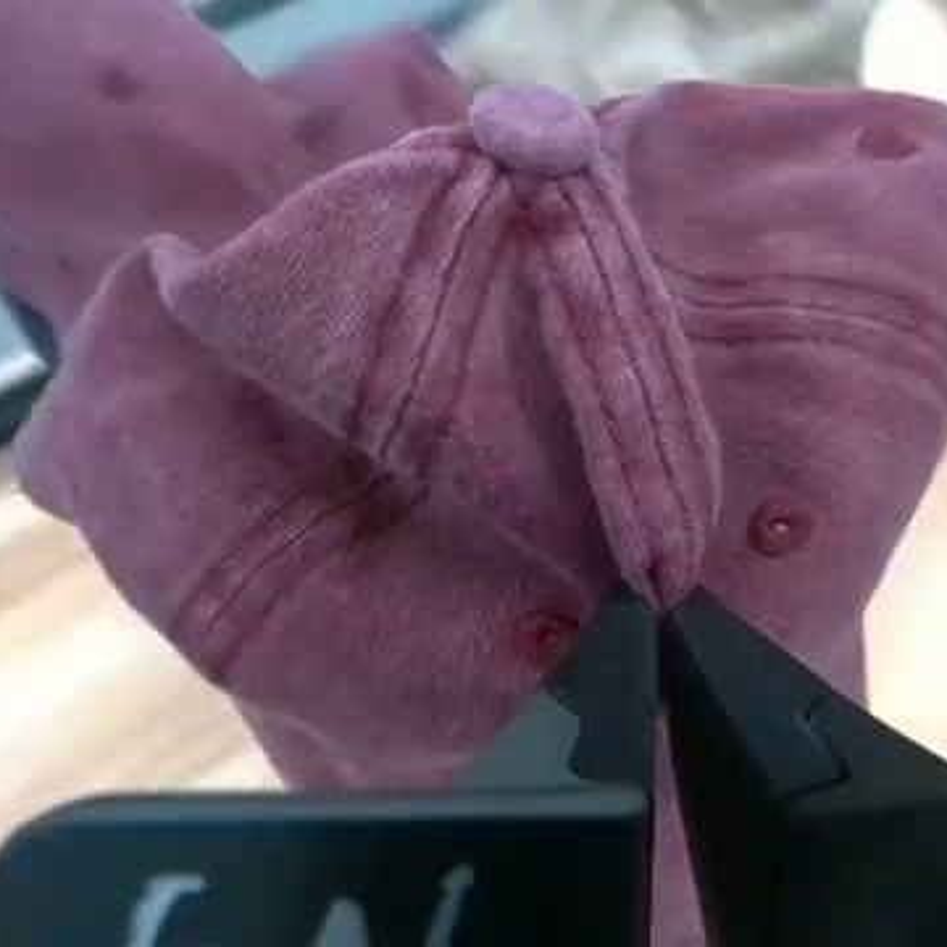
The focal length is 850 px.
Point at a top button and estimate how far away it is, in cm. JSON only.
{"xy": [532, 127], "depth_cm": 10.5}
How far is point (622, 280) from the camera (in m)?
0.105
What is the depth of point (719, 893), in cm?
7.6
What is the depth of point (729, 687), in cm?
7.5
